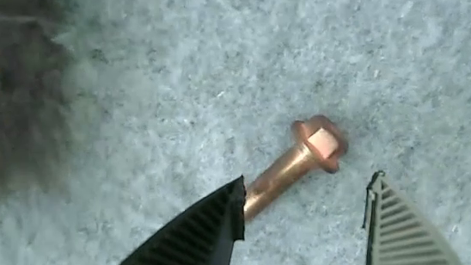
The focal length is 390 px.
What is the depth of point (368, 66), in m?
0.122
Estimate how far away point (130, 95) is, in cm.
11.7
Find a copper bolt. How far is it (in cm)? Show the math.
Position in the image: (306, 158)
Opposite edges: (250, 183), (340, 132)
Size in pixels = sqrt((340 - 250)**2 + (183 - 132)**2) = 103 px
Physical size ~ 3.6 cm
Distance from the camera = focal length * physical size / size in pixels = 390 * 3.6 / 103 = 13.6 cm
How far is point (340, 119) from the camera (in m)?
0.130
